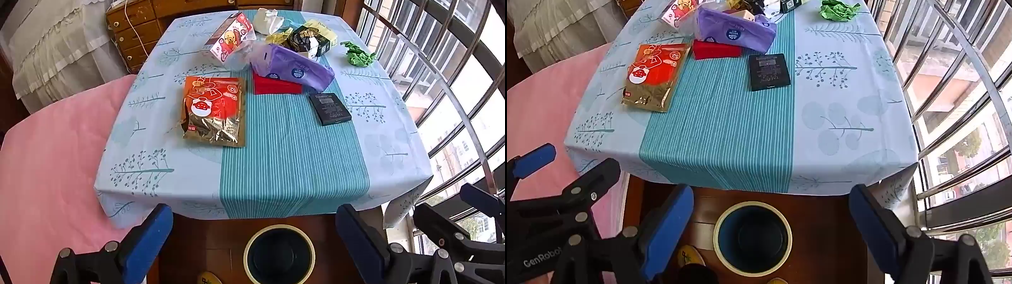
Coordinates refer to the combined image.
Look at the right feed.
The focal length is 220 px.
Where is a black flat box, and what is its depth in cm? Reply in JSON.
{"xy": [770, 72], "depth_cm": 30.1}
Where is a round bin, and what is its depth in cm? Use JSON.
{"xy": [753, 237], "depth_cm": 76.7}
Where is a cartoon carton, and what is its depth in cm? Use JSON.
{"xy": [687, 1], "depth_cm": 34.4}
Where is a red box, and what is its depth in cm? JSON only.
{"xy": [717, 48], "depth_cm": 31.8}
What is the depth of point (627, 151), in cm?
25.9
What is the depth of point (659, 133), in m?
0.27
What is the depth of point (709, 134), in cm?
26.6
